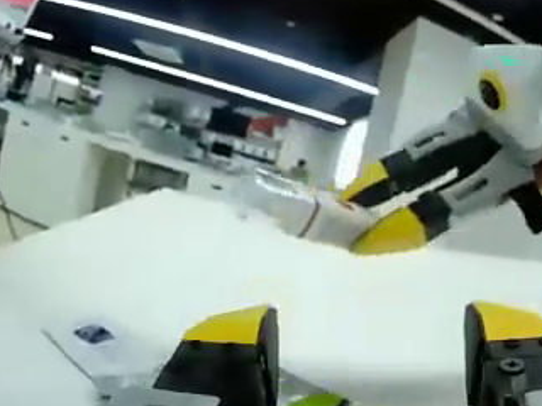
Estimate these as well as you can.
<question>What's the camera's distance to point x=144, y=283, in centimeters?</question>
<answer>31.5 cm</answer>
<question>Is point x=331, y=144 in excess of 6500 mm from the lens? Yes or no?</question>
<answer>no</answer>
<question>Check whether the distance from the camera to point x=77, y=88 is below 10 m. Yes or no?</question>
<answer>yes</answer>
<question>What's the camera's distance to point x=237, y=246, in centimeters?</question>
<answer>58.1 cm</answer>
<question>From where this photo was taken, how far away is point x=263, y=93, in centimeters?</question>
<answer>482.5 cm</answer>
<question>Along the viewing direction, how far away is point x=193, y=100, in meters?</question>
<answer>4.934 m</answer>
